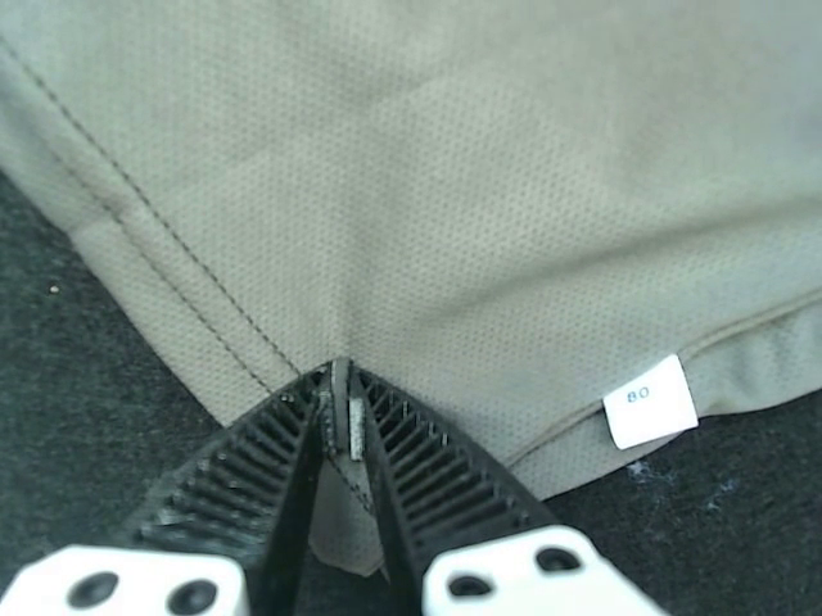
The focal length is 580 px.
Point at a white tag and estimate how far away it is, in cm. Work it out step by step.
Location: (649, 410)
Endpoints: (607, 415), (689, 389)
Apparent size = √((689 − 607)² + (415 − 389)²) = 86 px
Actual size ≈ 2.2 cm
Distance = focal length × actual size ÷ apparent size = 580 × 2.2 ÷ 86 = 14.8 cm
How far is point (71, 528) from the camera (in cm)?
16.4
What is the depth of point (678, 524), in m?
0.164
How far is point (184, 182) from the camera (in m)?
0.141
